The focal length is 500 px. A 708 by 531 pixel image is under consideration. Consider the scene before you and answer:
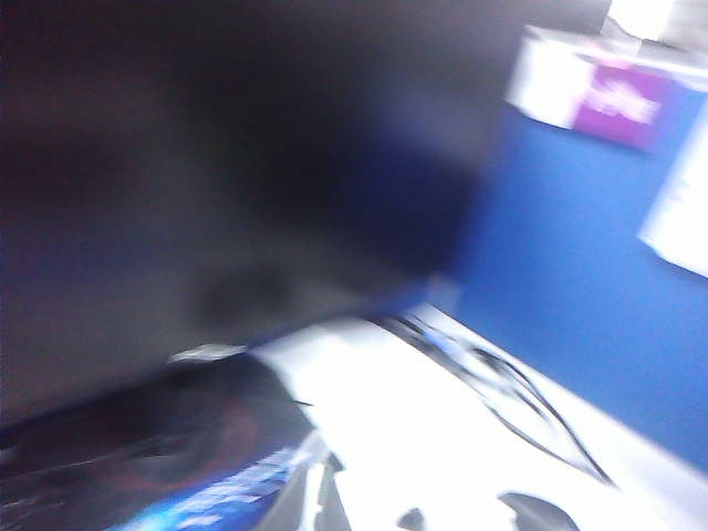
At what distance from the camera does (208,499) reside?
41.1 cm

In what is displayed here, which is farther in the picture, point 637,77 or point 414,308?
point 414,308

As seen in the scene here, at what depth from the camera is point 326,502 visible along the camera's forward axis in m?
0.086

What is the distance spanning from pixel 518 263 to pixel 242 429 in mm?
478

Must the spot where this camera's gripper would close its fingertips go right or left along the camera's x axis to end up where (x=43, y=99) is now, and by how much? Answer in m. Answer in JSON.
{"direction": "left", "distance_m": 0.144}

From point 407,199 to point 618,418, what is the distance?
1.571 feet

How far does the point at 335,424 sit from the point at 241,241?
25.4 centimetres

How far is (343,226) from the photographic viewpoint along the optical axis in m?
0.414

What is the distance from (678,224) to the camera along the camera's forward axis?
589mm

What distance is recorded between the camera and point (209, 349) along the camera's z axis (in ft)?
1.258

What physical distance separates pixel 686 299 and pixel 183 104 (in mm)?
595

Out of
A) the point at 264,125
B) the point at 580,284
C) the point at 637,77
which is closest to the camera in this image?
the point at 264,125

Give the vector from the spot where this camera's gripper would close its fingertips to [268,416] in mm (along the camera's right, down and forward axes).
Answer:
(-86, 112, 409)

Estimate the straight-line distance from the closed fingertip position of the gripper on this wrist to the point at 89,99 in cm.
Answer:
23.8

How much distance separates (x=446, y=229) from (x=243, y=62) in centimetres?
28.3

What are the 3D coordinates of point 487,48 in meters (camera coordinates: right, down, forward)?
(0.104, -0.183, 0.422)

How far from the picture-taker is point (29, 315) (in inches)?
11.14

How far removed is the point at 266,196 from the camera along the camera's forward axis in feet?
1.143

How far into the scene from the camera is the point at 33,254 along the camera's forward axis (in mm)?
270

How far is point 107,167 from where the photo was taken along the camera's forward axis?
0.275 m

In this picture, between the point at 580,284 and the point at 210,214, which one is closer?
the point at 210,214

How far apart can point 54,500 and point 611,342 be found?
0.646 metres

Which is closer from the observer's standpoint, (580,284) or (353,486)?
(353,486)

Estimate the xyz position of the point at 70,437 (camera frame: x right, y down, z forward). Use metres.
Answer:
(-0.256, 0.149, 0.440)

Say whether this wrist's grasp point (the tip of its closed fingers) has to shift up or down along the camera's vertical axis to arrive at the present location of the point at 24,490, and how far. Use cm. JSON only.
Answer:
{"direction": "down", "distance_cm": 12.7}

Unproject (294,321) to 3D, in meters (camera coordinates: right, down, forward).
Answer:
(-0.059, 0.047, 0.434)

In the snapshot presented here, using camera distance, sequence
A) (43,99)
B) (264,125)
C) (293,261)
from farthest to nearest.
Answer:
(293,261), (264,125), (43,99)
